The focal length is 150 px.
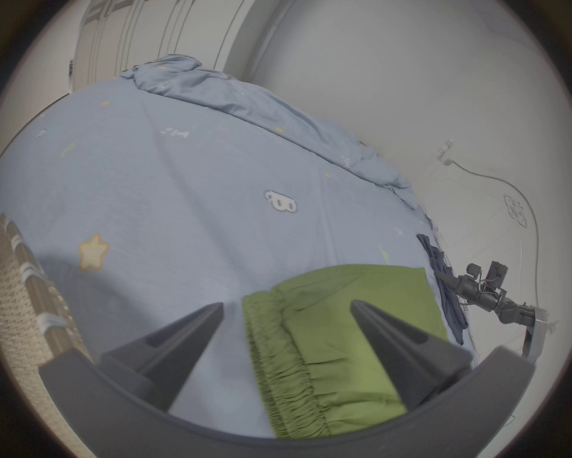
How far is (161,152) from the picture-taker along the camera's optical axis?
0.549 feet

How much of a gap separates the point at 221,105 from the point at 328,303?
1.548 feet

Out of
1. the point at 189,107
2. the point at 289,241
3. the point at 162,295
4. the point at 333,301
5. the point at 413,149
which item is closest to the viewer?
the point at 162,295

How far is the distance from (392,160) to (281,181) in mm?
1655

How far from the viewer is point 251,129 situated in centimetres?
32.7

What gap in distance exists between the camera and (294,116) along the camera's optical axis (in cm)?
41.7

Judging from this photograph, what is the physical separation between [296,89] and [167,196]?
1394 mm

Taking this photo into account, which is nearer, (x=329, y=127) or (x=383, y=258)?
(x=383, y=258)

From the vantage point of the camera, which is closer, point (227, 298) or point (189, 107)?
point (227, 298)

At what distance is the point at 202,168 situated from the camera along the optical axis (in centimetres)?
18.7

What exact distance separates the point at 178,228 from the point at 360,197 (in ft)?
1.333

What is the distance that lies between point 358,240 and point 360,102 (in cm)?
143.0

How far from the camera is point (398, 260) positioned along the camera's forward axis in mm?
305

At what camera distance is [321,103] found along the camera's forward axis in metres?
1.066

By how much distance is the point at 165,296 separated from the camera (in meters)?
0.095

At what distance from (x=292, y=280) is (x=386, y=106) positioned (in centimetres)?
169.0

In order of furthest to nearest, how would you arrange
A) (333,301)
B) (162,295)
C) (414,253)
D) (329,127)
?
1. (329,127)
2. (414,253)
3. (333,301)
4. (162,295)

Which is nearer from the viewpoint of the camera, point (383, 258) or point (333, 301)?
point (333, 301)

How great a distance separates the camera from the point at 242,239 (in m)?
0.158

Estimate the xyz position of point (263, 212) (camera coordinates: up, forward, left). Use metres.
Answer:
(0.021, 0.194, 0.030)

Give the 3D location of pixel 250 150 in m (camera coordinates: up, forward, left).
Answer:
(0.146, 0.266, 0.068)

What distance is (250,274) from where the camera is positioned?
0.141 meters

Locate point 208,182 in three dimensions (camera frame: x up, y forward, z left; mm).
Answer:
(58, 179, 99)
